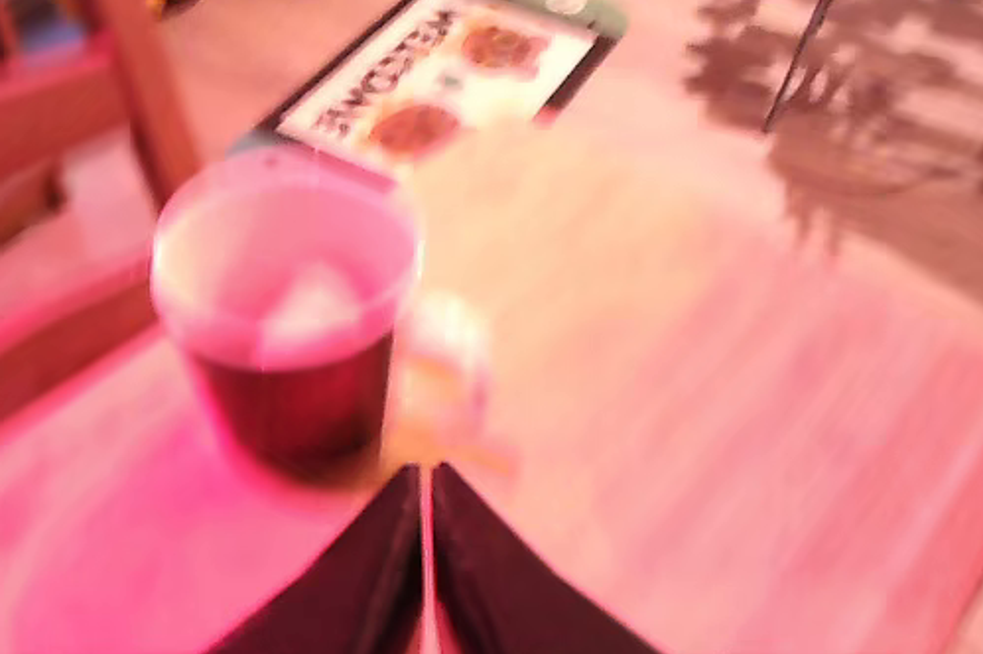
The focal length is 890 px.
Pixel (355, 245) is 6 centimeters above the table.
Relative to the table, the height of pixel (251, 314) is 3 centimeters.
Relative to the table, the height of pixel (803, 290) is 0 centimeters.
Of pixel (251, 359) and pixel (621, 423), pixel (251, 359) is higher.
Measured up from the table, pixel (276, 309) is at 3 centimeters.
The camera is 26 centimeters above the table.
